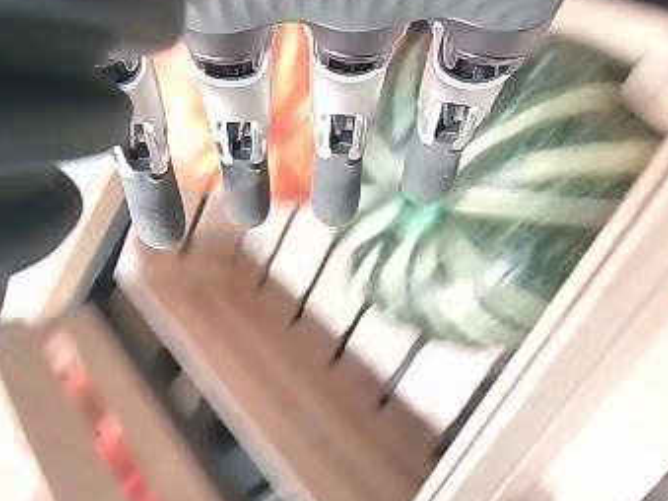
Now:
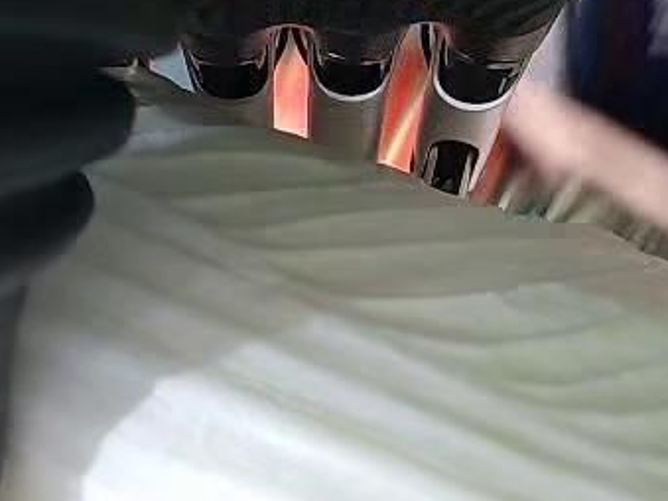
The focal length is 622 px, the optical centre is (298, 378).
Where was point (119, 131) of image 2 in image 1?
on the gripper
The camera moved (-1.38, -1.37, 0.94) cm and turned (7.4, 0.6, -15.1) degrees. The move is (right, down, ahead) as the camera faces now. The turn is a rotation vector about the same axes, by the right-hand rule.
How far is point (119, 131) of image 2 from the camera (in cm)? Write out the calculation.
In image 1: it moves with the camera, so can't triangulate
Depth ≈ 6.4 cm
